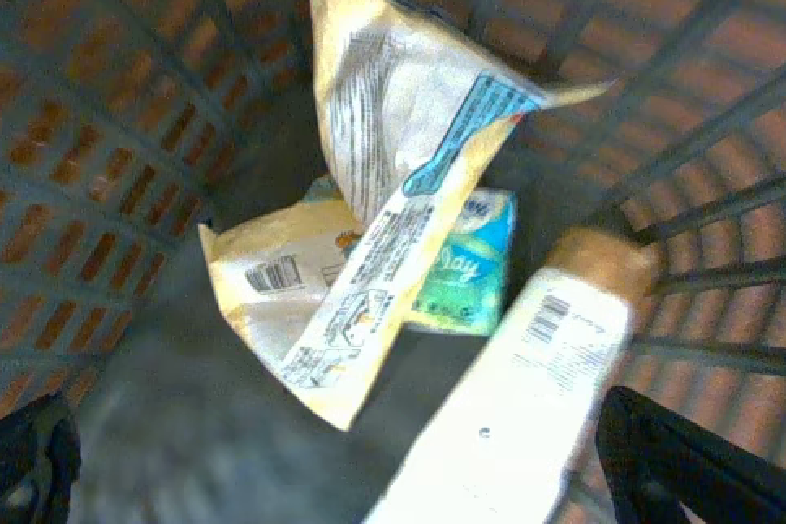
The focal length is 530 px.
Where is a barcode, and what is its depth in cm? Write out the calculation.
Position in the image: (276, 274)
Opposite edges: (246, 280), (297, 270)
Size in pixels = √((297 − 246)² + (280 − 270)²) = 52 px
Actual size ≈ 2.5 cm
Distance from the camera = focal length × actual size ÷ size in pixels = 530 × 2.5 ÷ 52 = 25.5 cm
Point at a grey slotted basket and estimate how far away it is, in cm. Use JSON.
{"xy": [56, 75], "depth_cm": 17.3}
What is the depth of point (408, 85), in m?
0.20
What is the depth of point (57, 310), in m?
0.23
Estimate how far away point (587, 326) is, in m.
0.24
